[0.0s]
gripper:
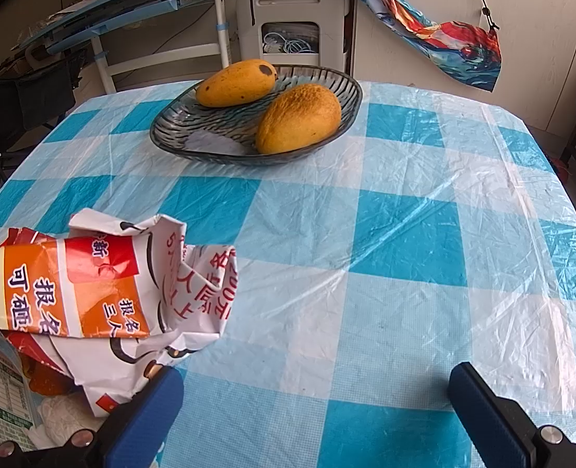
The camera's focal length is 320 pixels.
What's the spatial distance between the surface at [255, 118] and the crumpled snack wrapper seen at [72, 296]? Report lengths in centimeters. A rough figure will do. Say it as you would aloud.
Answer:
eighteen centimetres
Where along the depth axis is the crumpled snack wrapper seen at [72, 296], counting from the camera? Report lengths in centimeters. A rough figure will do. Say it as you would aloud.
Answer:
nine centimetres
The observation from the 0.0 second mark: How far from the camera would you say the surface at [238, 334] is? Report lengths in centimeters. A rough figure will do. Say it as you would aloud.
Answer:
twelve centimetres
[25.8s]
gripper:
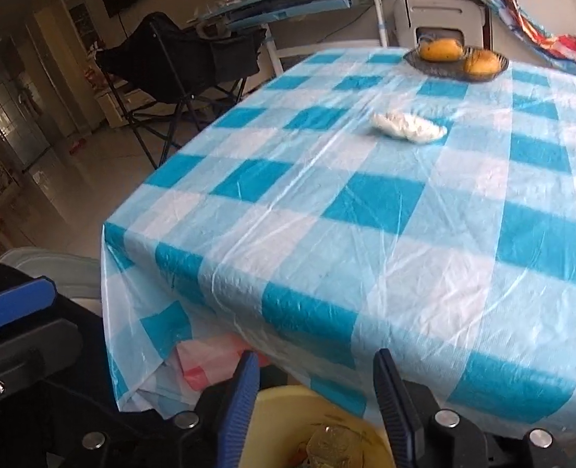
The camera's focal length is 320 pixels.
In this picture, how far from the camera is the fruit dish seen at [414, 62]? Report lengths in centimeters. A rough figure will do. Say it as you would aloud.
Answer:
thirty-eight centimetres
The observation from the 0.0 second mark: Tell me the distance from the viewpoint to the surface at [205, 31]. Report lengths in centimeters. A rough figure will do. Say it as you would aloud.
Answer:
one hundred ten centimetres
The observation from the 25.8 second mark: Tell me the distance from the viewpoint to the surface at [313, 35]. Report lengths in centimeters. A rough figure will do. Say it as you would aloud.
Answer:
one hundred forty-five centimetres
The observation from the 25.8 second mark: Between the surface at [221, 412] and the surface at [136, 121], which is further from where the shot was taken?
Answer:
the surface at [136, 121]
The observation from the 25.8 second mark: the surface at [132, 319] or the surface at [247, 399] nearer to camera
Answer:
the surface at [247, 399]
